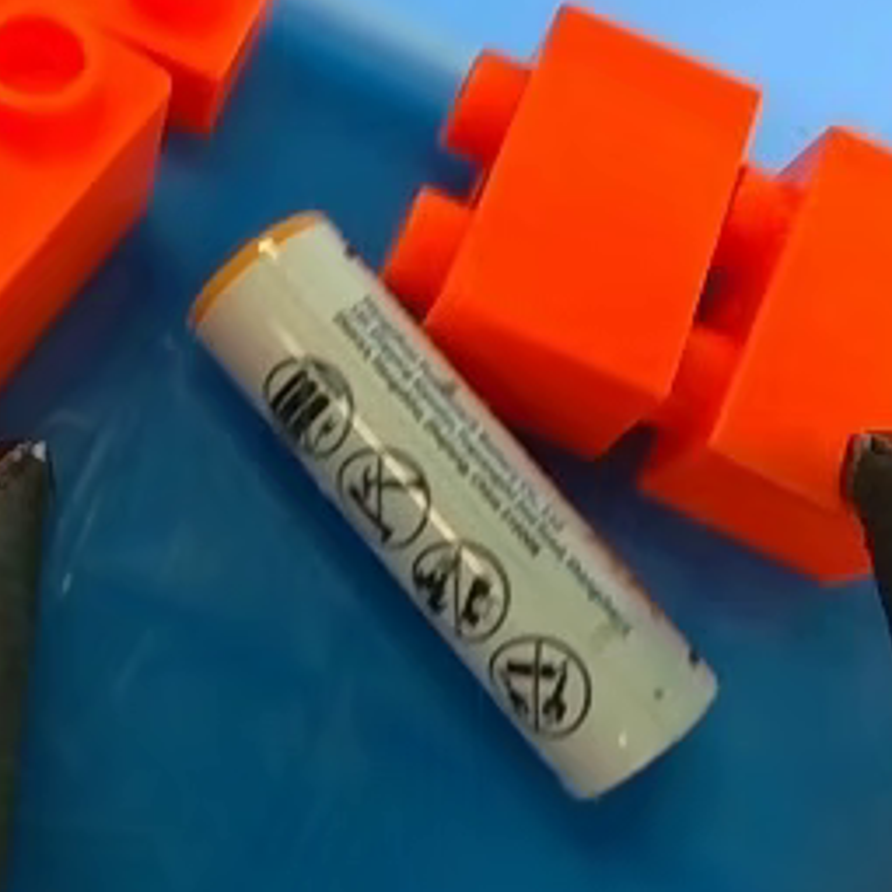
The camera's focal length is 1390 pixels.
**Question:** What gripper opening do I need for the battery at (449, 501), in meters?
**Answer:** 0.013 m

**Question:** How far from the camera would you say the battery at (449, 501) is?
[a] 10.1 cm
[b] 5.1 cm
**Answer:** a

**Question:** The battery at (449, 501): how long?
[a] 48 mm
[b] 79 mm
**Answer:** a

